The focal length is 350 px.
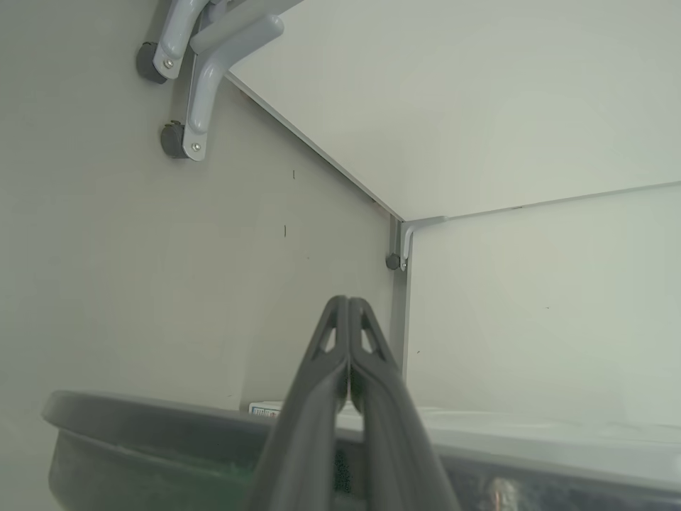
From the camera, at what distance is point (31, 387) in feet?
1.256

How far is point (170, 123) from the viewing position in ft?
1.840

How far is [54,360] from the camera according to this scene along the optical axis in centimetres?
40.6

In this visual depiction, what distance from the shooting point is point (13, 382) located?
36.9cm

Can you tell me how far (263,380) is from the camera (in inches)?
26.47

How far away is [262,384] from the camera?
2.205 feet

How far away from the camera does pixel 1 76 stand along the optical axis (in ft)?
1.247
